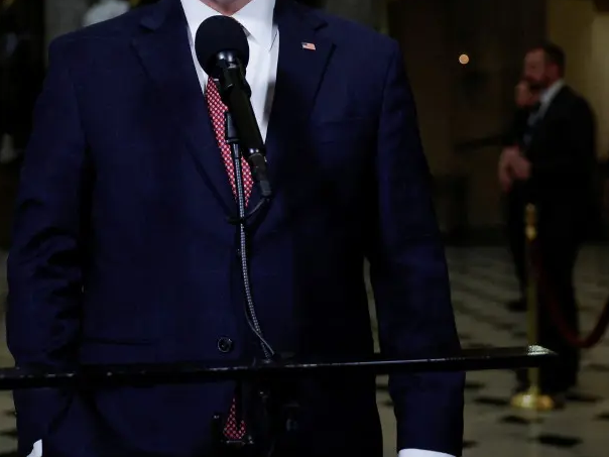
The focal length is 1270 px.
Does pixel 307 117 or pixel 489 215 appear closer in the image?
pixel 307 117

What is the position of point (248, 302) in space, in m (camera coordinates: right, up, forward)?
(-0.08, -0.10, 1.71)

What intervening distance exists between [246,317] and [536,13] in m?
18.4

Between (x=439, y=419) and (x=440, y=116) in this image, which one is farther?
(x=440, y=116)

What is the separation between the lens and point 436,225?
2.07 metres

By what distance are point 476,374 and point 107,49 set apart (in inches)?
246

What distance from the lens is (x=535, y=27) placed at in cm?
1943

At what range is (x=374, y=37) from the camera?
2075 millimetres

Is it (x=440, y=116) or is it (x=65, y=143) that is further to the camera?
(x=440, y=116)

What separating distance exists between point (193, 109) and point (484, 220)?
17.4 metres

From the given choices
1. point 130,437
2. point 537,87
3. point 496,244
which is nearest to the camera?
point 130,437

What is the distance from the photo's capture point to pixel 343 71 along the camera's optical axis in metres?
2.01

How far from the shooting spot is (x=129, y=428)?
1896 millimetres

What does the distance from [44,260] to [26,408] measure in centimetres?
22

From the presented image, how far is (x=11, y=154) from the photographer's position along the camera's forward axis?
1866 cm

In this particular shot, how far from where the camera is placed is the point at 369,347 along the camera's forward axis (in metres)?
1.99

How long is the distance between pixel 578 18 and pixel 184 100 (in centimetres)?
1927

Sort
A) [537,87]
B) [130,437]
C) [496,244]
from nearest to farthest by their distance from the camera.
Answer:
[130,437]
[537,87]
[496,244]

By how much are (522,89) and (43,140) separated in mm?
7462

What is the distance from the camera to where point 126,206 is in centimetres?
196

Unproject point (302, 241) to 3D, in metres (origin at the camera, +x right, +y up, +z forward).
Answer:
(0.00, -0.02, 1.92)

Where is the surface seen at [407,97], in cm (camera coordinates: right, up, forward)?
(17, 21, 208)

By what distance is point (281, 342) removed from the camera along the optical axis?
1.91 meters
